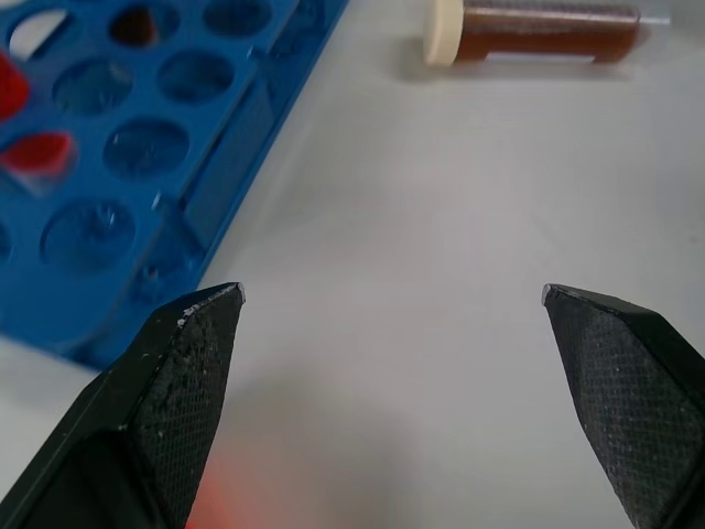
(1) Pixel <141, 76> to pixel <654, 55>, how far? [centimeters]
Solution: Around 25.6 centimetres.
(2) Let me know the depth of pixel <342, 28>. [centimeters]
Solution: Around 23.7 centimetres.
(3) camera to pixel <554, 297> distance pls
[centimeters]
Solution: Around 9.9 centimetres.
